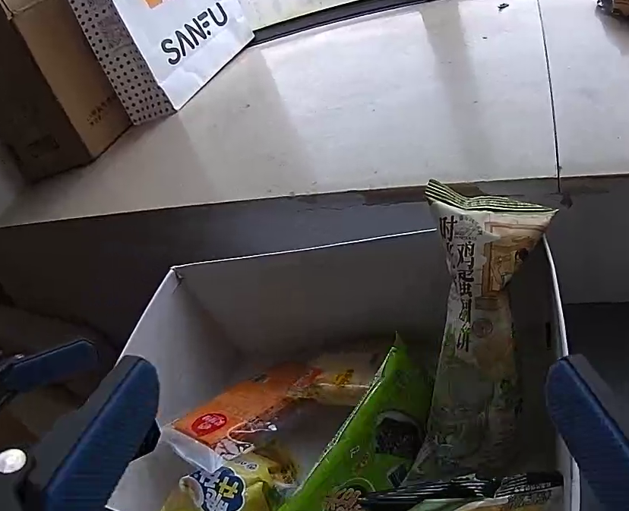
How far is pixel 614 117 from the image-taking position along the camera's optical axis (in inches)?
11.21

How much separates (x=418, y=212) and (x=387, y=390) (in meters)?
0.128

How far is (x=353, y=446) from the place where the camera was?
26.8 centimetres

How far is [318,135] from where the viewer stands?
434mm

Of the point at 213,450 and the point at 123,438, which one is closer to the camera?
the point at 123,438

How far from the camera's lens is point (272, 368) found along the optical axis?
38.4cm

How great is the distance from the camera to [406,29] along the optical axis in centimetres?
59.8

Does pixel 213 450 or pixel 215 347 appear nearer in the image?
pixel 213 450

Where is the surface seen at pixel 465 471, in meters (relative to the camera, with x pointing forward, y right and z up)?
(0.257, 0.091, -0.136)

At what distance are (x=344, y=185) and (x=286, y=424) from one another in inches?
7.22

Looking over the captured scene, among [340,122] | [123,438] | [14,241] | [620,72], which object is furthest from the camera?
[14,241]

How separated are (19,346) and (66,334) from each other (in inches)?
7.21

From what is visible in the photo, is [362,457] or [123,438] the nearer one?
[123,438]

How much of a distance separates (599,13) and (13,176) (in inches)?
39.82

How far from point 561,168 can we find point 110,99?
0.704 metres

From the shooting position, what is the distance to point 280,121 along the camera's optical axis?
49.9cm

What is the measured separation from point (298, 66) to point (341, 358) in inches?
17.74

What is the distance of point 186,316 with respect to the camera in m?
0.384

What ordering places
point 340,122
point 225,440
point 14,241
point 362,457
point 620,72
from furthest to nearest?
point 14,241 → point 340,122 → point 620,72 → point 225,440 → point 362,457

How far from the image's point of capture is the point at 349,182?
353 mm

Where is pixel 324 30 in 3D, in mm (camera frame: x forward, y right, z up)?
(753, 14, 393)

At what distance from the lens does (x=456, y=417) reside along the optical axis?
0.836ft

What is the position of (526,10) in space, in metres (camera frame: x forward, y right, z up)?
(0.512, 0.278, 0.325)
